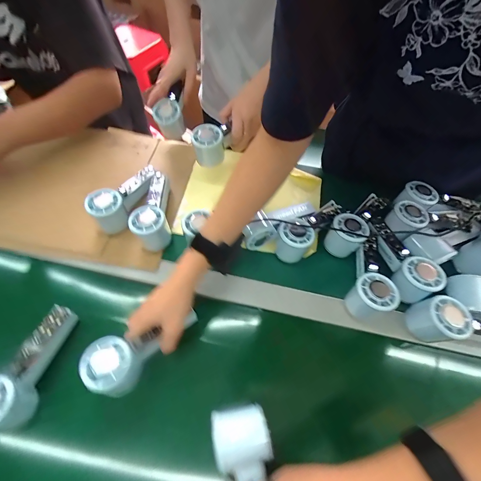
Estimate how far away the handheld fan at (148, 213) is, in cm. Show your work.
Edge pixels: (156, 171), (158, 251)
Real size ~ 14.6 cm
Apparent size = sqrt((158 - 156)**2 + (251 - 171)**2) = 80 px
Focal length ~ 250 px
Distance = focal length * real size / apparent size = 250 * 14.6 / 80 = 45.6 cm
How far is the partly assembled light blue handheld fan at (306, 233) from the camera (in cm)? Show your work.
Edge pixels: (332, 200), (281, 261)
Real size ~ 14.0 cm
Apparent size = sqrt((332 - 281)**2 + (261 - 200)**2) = 80 px
Distance = focal length * real size / apparent size = 250 * 14.0 / 80 = 43.8 cm
